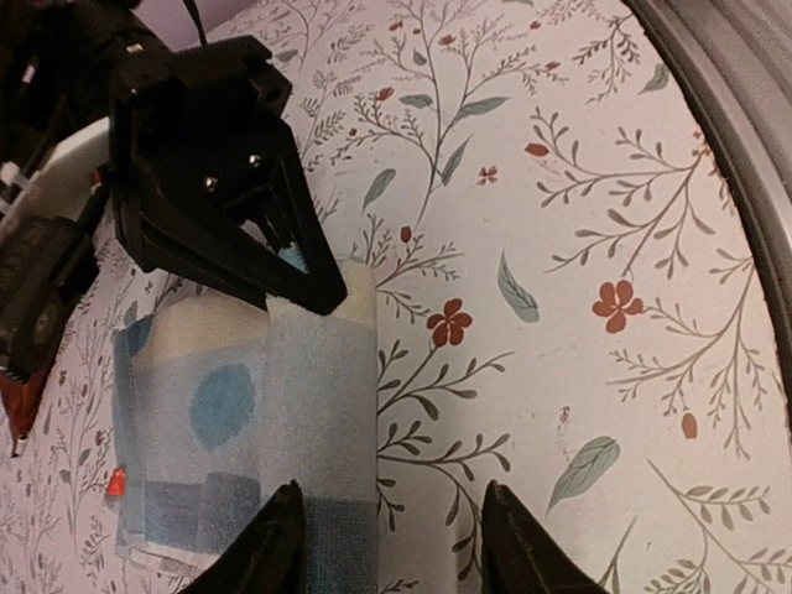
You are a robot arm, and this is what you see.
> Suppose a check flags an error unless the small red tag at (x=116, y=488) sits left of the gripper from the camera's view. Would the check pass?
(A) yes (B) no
A
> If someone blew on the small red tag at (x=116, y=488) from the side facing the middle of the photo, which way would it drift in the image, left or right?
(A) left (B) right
A
